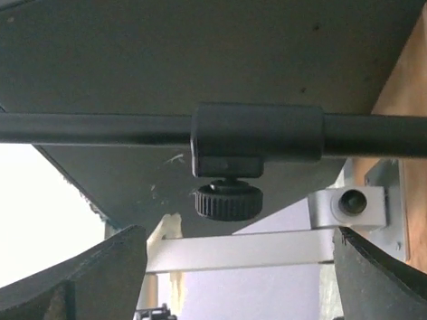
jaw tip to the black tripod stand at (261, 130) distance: 48 mm
